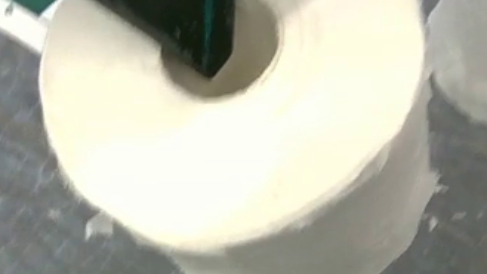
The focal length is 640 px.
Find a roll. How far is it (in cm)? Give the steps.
Location: (247, 163)
Opposite edges: (93, 207), (421, 20)
Apparent span = sqrt((421 - 93)^2 + (207 - 20)^2) = 378 px
Actual span ≈ 9.9 cm
Distance = focal length * actual span / apparent span = 640 * 9.9 / 378 = 16.8 cm
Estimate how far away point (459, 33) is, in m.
0.376
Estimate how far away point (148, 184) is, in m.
0.166
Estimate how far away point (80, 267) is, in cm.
35.8
